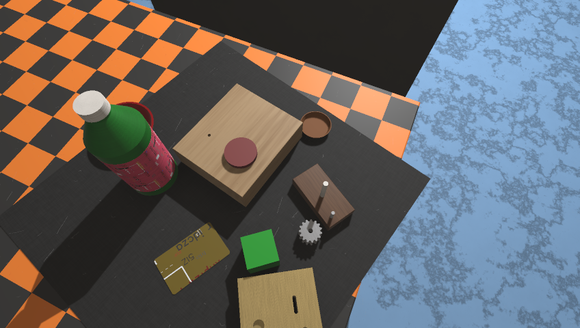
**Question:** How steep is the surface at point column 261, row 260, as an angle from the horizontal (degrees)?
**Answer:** 1°

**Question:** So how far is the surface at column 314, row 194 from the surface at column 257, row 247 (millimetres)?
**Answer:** 111 mm

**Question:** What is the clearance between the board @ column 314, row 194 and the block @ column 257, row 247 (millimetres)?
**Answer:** 67 mm

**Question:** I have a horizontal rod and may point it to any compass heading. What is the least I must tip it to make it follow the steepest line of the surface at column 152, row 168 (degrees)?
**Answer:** 90°

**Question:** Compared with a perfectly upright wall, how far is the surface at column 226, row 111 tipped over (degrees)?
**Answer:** 90°

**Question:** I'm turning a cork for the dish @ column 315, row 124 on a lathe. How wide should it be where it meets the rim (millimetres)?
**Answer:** 48 mm

